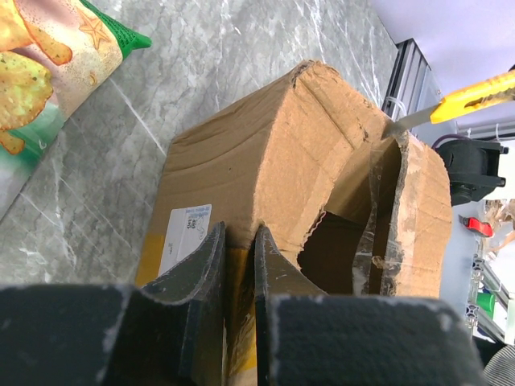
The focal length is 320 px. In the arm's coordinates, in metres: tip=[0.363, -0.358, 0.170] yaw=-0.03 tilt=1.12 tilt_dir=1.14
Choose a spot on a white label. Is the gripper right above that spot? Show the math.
White label: at (188, 223)
Spot straight below the gripper: (185, 230)
Gap right in the picture ≈ -0.001 m
Gap up in the picture ≈ 0.005 m
Picture right, in the arm's axes = (cos(yaw), sin(yaw)) = (cos(-0.03), sin(-0.03)) = (1.000, -0.030)
Picture up, in the arm's axes = (-sin(yaw), cos(yaw)) = (0.030, 1.000)
Move = gap right · picture right + gap up · picture up = -0.001 · (1.000, -0.030) + 0.005 · (0.030, 1.000) = (-0.001, 0.005) m
New position = tip + move = (0.363, -0.358) + (-0.001, 0.005) = (0.362, -0.353) m
Distance to move = √((-0.001)² + 0.005²) = 0.005 m
Lined up (within 0.02 m)? 0.005 < 0.02, so yes
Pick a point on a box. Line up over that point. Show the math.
Box: at (288, 160)
Spot straight below the gripper: (185, 230)
Gap right in the picture ≈ 0.011 m
Gap up in the picture ≈ 0.033 m
Picture right, in the arm's axes = (cos(yaw), sin(yaw)) = (cos(-0.03), sin(-0.03)) = (1.000, -0.030)
Picture up, in the arm's axes = (-sin(yaw), cos(yaw)) = (0.030, 1.000)
Move = gap right · picture right + gap up · picture up = 0.011 · (1.000, -0.030) + 0.033 · (0.030, 1.000) = (0.012, 0.033) m
New position = tip + move = (0.363, -0.358) + (0.012, 0.033) = (0.375, -0.325) m
Distance to move = √(0.012² + 0.033²) = 0.035 m
Lined up to begin with (within 0.02 m)? 0.035 ≥ 0.02, so no
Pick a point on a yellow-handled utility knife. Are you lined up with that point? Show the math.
Yellow-handled utility knife: at (488, 92)
Spot straight below the gripper: (185, 230)
Gap right in the picture ≈ 0.117 m
Gap up in the picture ≈ 0.079 m
Picture right, in the arm's axes = (cos(yaw), sin(yaw)) = (cos(-0.03), sin(-0.03)) = (1.000, -0.030)
Picture up, in the arm's axes = (-sin(yaw), cos(yaw)) = (0.030, 1.000)
Move = gap right · picture right + gap up · picture up = 0.117 · (1.000, -0.030) + 0.079 · (0.030, 1.000) = (0.119, 0.075) m
New position = tip + move = (0.363, -0.358) + (0.119, 0.075) = (0.482, -0.283) m
Distance to move = √(0.119² + 0.075²) = 0.141 m
Lined up (within 0.02 m)? 0.141 ≥ 0.02, so no
